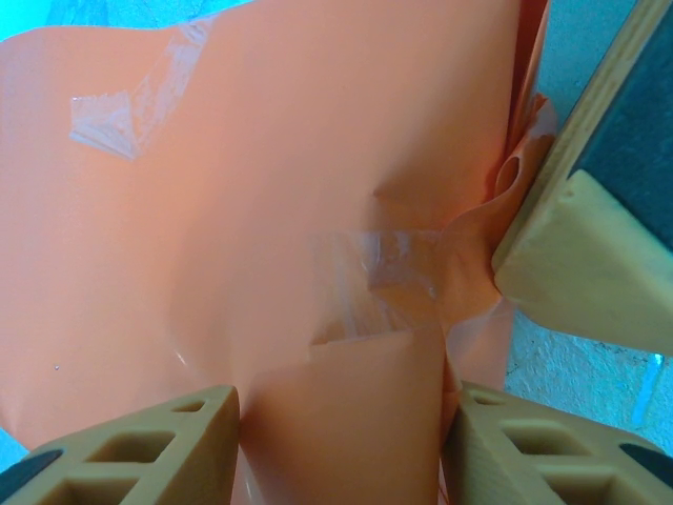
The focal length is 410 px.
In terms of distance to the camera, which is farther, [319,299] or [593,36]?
[593,36]

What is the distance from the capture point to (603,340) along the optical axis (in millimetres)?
71

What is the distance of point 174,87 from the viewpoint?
0.12 meters

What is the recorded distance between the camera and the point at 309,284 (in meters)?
0.08

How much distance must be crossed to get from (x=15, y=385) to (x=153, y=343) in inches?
2.63

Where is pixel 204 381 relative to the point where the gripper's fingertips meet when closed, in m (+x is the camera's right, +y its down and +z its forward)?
(-0.032, -0.002, 0.006)

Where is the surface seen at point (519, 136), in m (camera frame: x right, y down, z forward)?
(0.038, -0.023, 0.081)

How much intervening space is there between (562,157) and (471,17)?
33 mm

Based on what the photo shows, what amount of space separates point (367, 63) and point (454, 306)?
5.3cm

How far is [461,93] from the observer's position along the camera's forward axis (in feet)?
0.26

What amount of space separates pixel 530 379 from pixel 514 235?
0.214 feet

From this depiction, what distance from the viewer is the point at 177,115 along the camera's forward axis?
0.383ft

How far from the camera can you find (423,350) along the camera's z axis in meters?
0.07

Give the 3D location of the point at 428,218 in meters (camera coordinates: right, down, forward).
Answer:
(0.018, -0.006, 0.078)

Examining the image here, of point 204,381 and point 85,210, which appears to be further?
point 85,210

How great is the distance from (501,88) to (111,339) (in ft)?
0.39

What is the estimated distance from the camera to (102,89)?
0.13 meters

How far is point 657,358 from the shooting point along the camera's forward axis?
0.354 ft

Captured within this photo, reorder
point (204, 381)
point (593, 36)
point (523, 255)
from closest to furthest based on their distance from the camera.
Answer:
point (523, 255) → point (204, 381) → point (593, 36)

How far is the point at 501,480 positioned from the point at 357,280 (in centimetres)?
3.9

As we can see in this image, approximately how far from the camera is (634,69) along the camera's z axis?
0.05 metres

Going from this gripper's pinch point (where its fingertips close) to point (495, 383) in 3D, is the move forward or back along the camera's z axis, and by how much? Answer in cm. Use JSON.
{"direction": "forward", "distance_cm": 3.0}

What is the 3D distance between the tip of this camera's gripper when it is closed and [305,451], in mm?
17

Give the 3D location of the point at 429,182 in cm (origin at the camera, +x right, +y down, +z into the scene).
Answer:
(1.9, -1.3, 7.8)

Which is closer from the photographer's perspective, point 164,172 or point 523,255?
point 523,255

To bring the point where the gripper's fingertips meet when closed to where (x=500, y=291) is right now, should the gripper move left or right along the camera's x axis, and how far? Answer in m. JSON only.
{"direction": "right", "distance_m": 0.035}

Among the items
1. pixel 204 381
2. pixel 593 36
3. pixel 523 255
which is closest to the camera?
pixel 523 255
